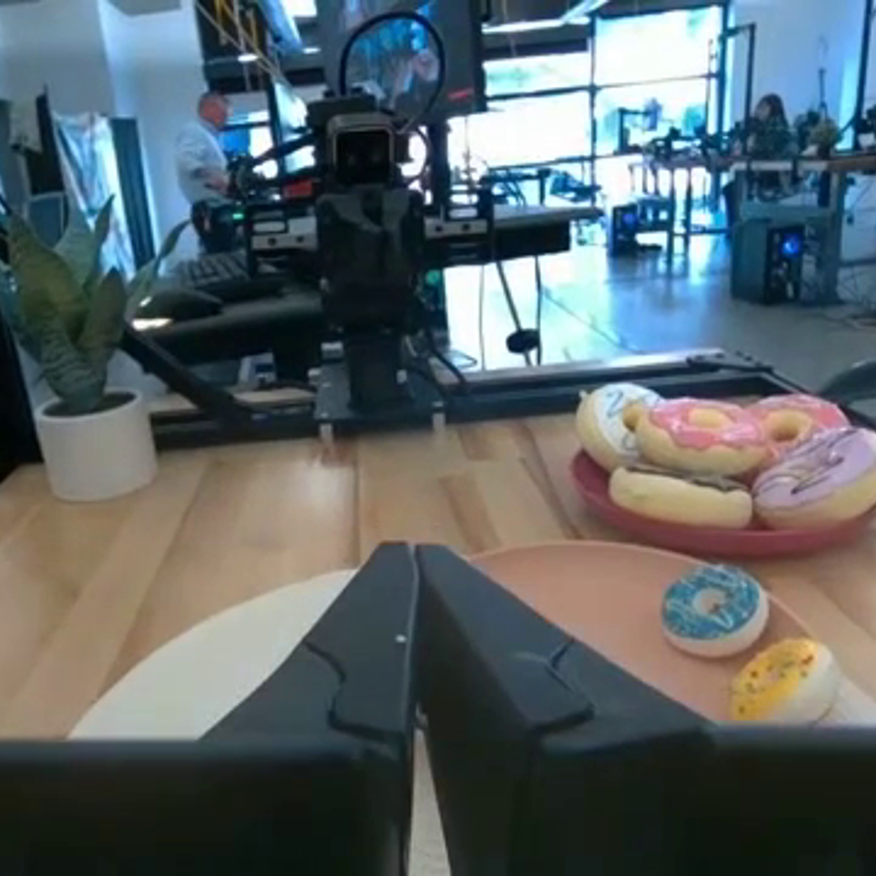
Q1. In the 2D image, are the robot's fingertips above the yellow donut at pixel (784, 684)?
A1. Yes.

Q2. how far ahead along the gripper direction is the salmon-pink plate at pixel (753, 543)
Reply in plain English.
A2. The approach depth from the fingertips to the salmon-pink plate at pixel (753, 543) is about 308 mm.

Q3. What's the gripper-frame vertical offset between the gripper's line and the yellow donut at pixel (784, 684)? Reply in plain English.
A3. Viewed through the wrist-mounted camera, the yellow donut at pixel (784, 684) is displaced vertically from the gripper's boresight by 136 mm down.

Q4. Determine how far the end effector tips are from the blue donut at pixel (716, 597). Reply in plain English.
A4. From the fingertips, the distance to the blue donut at pixel (716, 597) comes to 320 mm.

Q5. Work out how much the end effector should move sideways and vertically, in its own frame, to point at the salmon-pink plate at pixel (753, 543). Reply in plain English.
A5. To center the salmon-pink plate at pixel (753, 543) on the tool axis, the gripper moves 222 mm to the right and 156 mm down.

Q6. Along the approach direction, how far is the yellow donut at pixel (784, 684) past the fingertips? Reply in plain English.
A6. In the gripper's forward direction, the gap from the tips to the yellow donut at pixel (784, 684) measures 155 mm.

